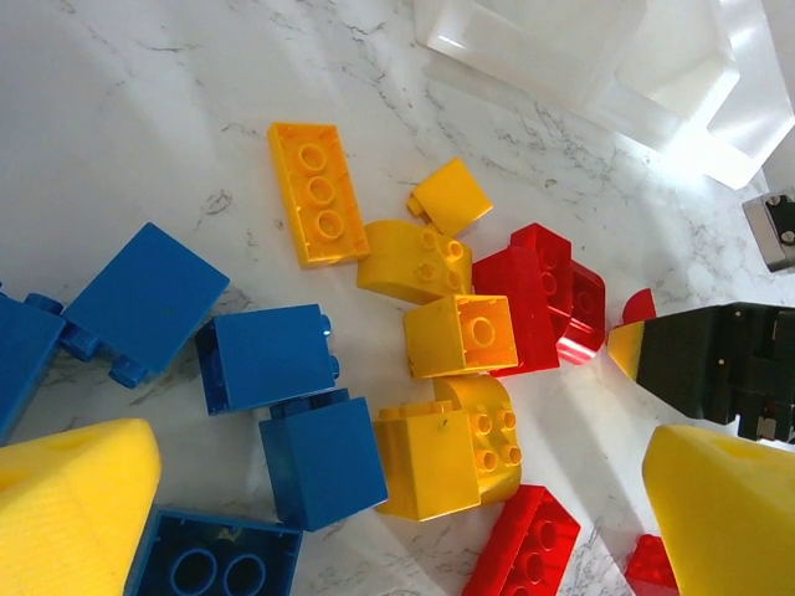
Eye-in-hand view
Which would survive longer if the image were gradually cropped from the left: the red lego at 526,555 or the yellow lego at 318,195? the red lego
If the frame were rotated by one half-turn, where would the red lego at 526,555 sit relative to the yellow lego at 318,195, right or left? left
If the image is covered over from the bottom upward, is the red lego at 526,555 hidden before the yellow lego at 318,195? yes
